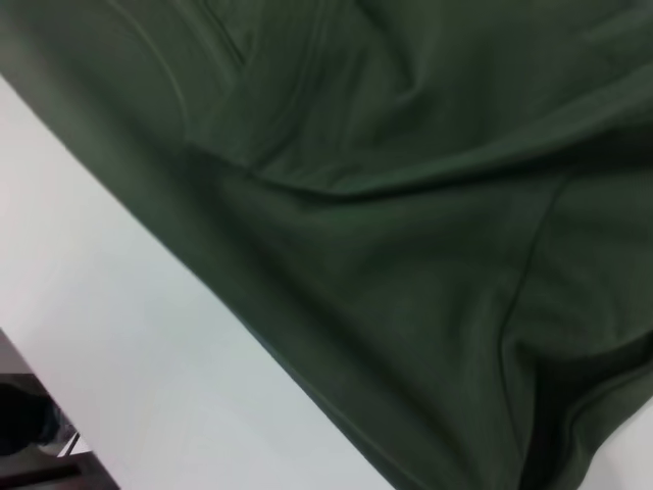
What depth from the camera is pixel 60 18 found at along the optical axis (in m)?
0.322

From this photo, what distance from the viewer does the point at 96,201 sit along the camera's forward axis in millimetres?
294

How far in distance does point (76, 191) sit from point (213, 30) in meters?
0.101

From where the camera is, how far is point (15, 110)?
0.322 metres

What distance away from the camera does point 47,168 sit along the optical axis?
0.308 m

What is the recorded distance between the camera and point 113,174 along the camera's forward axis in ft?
0.955

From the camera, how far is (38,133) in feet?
1.031

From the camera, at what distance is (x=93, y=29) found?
0.313m

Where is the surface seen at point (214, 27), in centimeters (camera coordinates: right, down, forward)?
(-5.5, -10.2, 28.9)

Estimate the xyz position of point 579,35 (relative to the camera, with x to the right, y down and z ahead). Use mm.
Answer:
(92, -79, 234)

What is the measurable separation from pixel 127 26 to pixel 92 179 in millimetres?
78

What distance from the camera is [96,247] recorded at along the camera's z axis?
0.290m

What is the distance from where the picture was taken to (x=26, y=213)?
30.8 cm

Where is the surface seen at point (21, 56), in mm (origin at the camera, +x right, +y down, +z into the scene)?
(-162, -99, 326)
